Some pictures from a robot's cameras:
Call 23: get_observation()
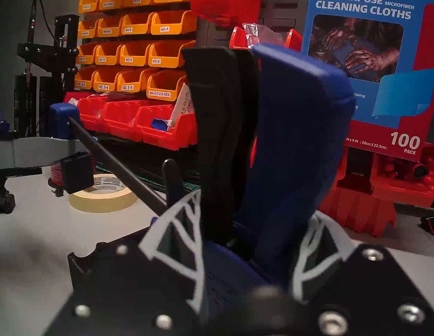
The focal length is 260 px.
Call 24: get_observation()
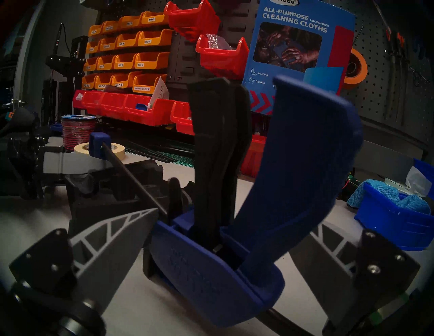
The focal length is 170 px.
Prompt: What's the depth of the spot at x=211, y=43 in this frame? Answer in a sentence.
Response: The estimated depth of the spot at x=211, y=43 from the camera is 0.367 meters.

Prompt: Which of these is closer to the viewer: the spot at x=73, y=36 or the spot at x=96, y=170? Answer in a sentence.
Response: Comparing how far the spot at x=73, y=36 and the spot at x=96, y=170 are from the camera, the nearer is the spot at x=96, y=170.

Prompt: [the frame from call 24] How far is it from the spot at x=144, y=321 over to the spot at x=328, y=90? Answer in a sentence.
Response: The estimated distance from the spot at x=328, y=90 to the spot at x=144, y=321 is 0.388 meters.

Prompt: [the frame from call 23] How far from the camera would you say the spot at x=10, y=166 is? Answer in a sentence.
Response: Along the camera's viewing axis, the spot at x=10, y=166 is 0.210 meters out.

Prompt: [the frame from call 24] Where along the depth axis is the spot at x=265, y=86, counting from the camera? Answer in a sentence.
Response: The camera sees the spot at x=265, y=86 at a depth of 0.289 meters.

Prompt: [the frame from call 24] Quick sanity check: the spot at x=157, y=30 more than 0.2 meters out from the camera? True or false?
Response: true

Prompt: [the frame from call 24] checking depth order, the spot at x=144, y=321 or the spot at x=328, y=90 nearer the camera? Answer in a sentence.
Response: The spot at x=144, y=321 and the spot at x=328, y=90 differ in depth, and the closer of them is the spot at x=144, y=321.

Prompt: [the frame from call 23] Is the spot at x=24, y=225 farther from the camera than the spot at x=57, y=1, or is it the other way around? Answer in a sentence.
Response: Of the pair the spot at x=24, y=225 and the spot at x=57, y=1, the one farther out is the spot at x=57, y=1.

